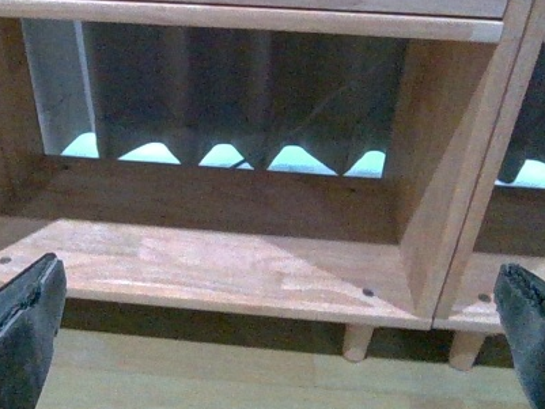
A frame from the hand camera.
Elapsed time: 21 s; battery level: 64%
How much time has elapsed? 21 seconds
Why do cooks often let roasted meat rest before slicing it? Resting helps the meat keep more of its juices when it is cut.
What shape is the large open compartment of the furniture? Rectangular
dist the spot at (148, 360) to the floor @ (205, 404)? ~101 mm
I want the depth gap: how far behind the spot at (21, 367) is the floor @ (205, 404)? ~590 mm
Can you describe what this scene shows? A wooden furniture unit with empty open compartments stands on a pale floor. Dark fabric hangs behind it, with bright patches showing below the fabric's wavy lower edge. Two dark gripper fingers show at the left and right edges of the photo.
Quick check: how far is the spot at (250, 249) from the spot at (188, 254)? ~80 mm
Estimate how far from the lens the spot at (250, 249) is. ~705 mm
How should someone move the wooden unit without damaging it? Lift it with help; don't drag it.
